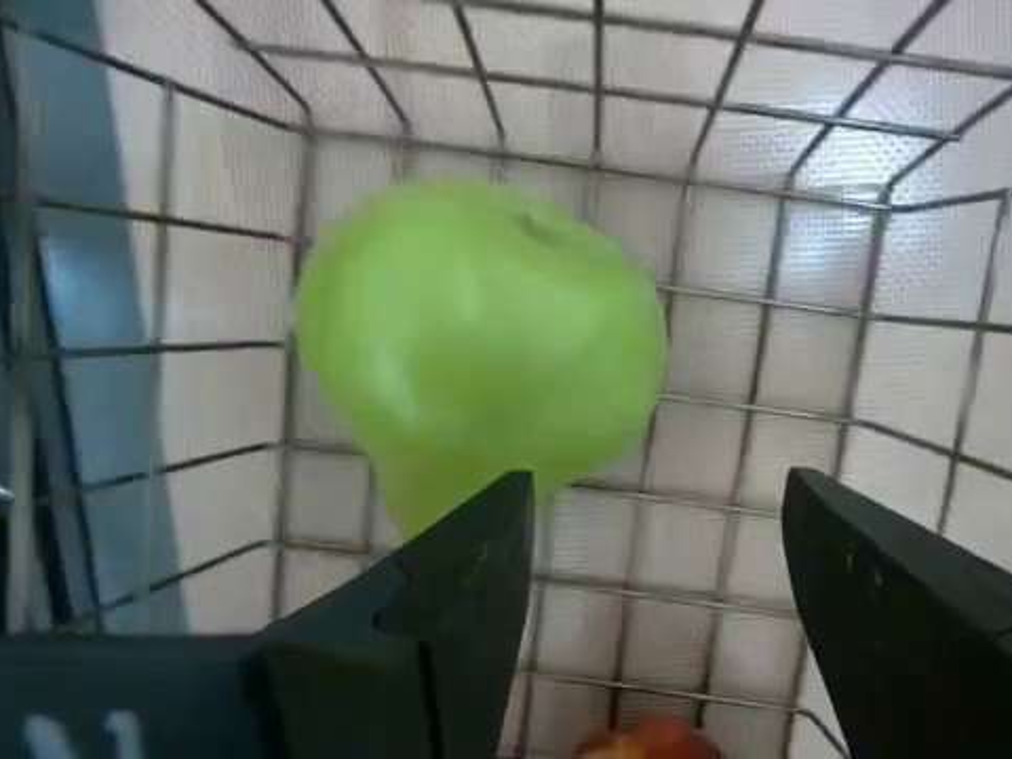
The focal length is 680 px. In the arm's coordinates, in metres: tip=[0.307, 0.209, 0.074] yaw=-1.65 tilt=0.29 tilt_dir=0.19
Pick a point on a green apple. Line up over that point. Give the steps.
Green apple: at (477, 346)
Spot straight below the gripper: (653, 425)
Error right in the image ≈ -0.034 m
Error up in the image ≈ 0.024 m
Image right, in the arm's axes = (cos(yaw), sin(yaw)) = (cos(-1.65), sin(-1.65)) = (-0.079, -0.997)
Image up, in the arm's axes = (-sin(yaw), cos(yaw)) = (0.997, -0.079)
Move = error right · image right + error up · image up = -0.034 · (-0.079, -0.997) + 0.024 · (0.997, -0.079) = (0.027, 0.032) m
Target = tip + move = (0.307, 0.209) + (0.027, 0.032) = (0.334, 0.241) m
Distance to move = √(0.027² + 0.032²) = 0.042 m
Lined up before the move (within 0.02 m)? 0.042 ≥ 0.02, so no
